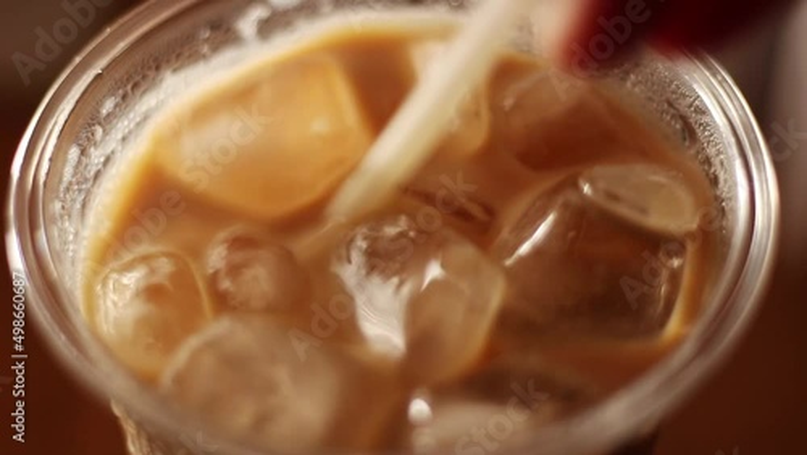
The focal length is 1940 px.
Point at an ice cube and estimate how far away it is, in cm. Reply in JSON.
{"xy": [268, 137], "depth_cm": 25.1}
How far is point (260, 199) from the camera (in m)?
0.244
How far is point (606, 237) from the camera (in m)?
0.231
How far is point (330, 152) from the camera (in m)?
0.248
